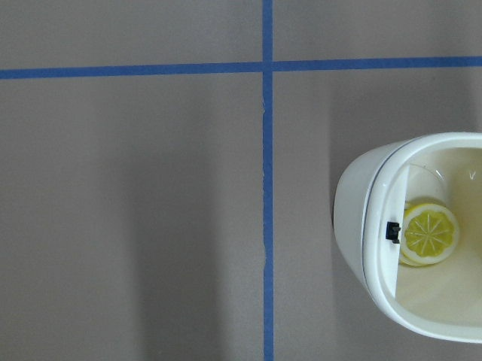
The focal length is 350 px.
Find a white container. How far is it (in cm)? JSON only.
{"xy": [453, 283], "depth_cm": 33.2}
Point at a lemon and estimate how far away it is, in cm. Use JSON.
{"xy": [431, 232], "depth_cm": 33.6}
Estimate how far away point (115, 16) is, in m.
0.357
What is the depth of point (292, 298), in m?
0.362
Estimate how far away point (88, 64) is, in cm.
36.1
